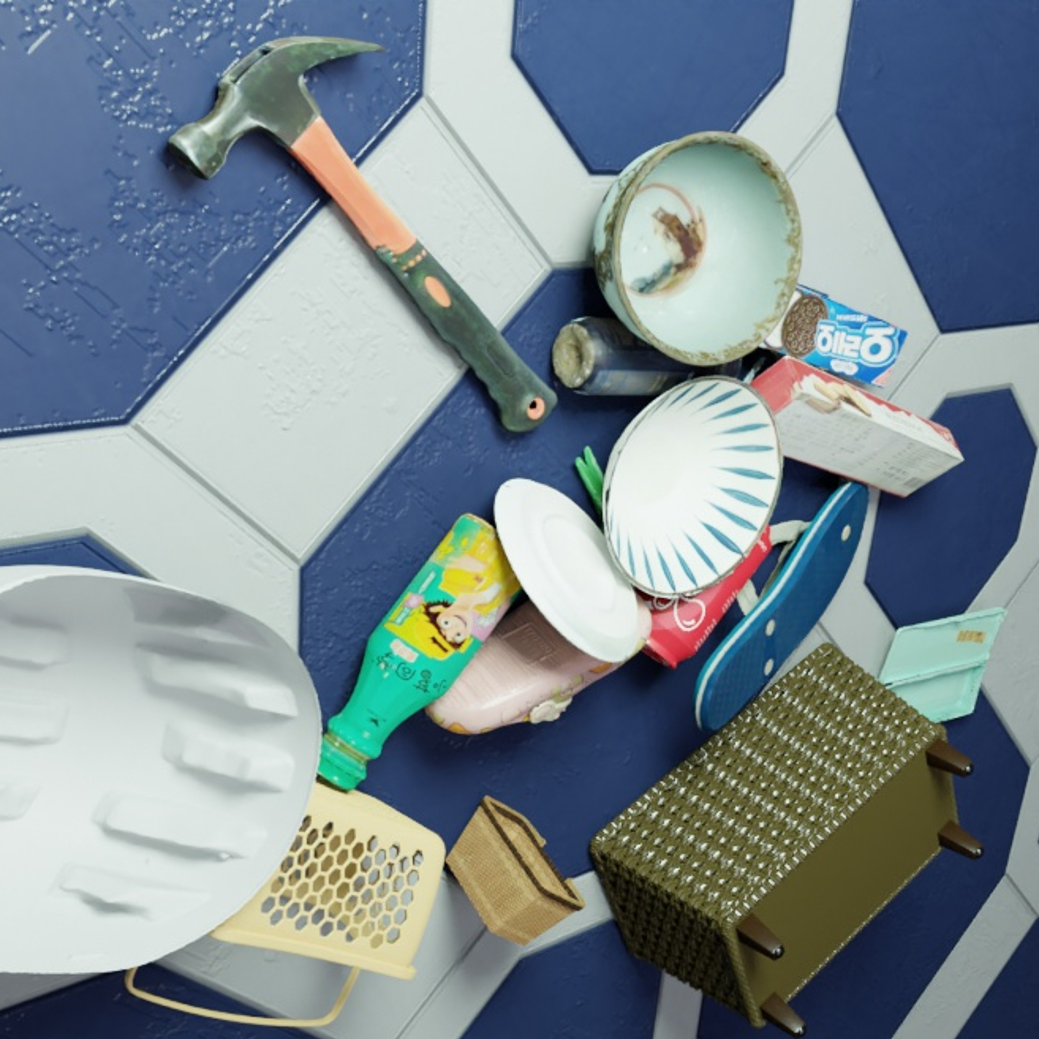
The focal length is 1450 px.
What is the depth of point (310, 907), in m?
0.931
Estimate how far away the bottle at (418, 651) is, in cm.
103.7
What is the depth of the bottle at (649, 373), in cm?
109.6
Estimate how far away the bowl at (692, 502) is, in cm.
112.9
